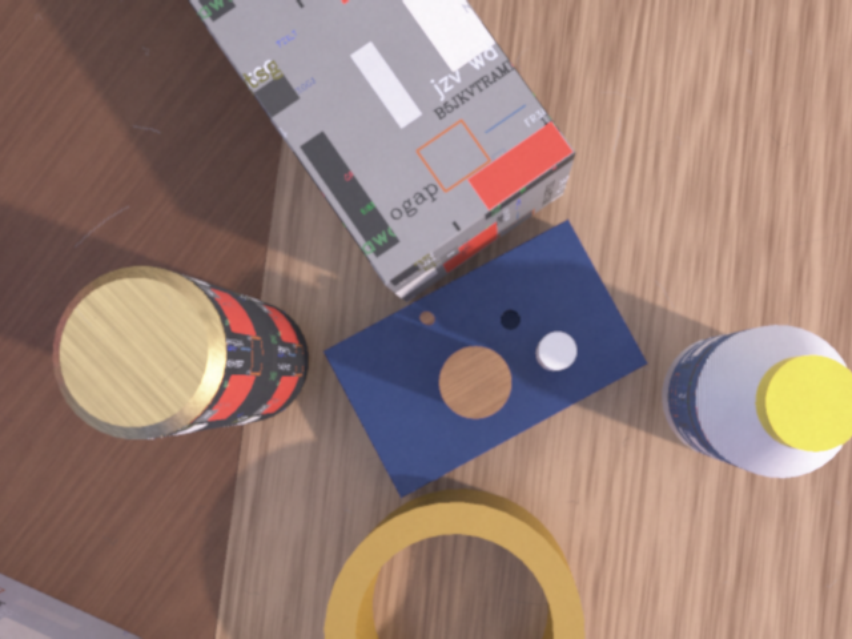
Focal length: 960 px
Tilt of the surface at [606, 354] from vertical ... 90°
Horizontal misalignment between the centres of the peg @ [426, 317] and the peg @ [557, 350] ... 2.1in
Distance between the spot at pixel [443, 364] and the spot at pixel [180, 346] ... 5.1in
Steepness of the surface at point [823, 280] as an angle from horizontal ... 0°
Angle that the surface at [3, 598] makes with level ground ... 90°
